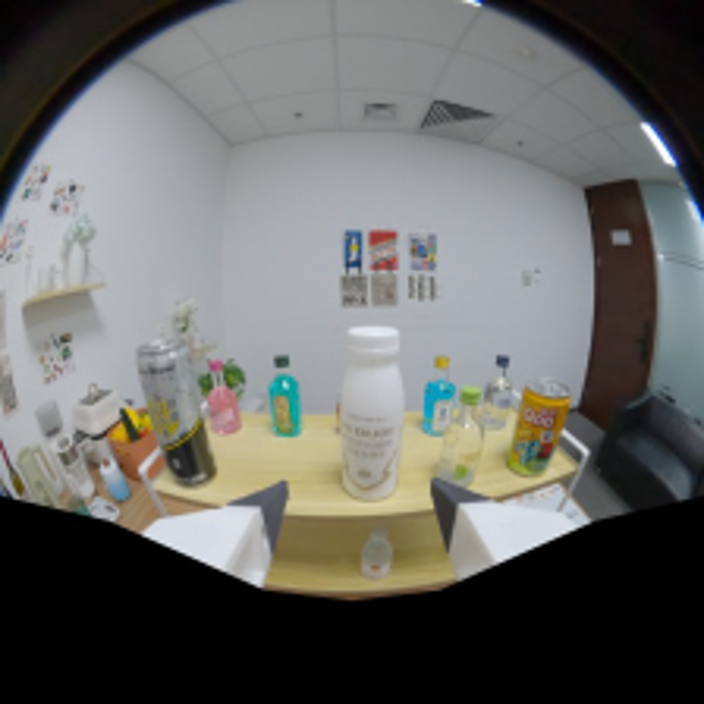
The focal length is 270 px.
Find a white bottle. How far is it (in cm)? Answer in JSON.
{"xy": [372, 403], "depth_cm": 19.8}
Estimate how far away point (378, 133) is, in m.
1.658
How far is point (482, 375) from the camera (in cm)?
216.3
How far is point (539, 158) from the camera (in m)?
1.543
